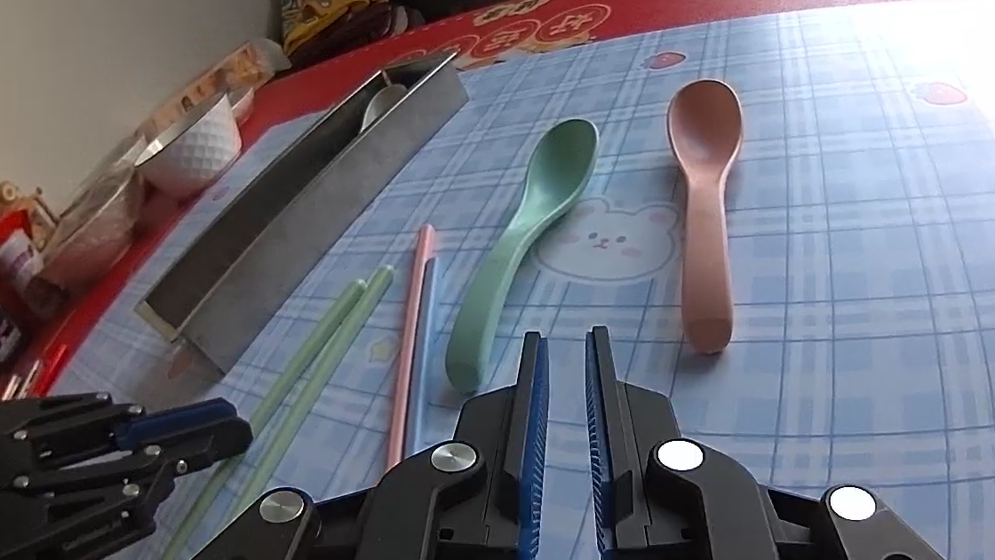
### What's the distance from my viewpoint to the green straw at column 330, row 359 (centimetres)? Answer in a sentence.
I'd say 22.7 cm.

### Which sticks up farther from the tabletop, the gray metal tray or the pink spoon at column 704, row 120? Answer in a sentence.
The gray metal tray is taller.

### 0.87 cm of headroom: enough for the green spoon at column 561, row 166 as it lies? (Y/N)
N.

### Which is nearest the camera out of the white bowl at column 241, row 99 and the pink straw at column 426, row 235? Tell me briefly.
The pink straw.

